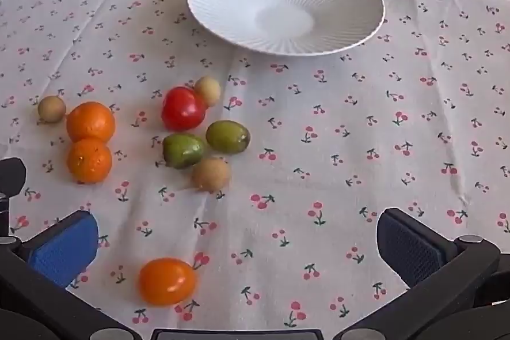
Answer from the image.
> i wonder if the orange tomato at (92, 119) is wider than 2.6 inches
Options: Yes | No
No
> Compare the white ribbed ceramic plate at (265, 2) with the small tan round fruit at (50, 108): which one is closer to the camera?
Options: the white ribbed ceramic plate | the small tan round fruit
the small tan round fruit
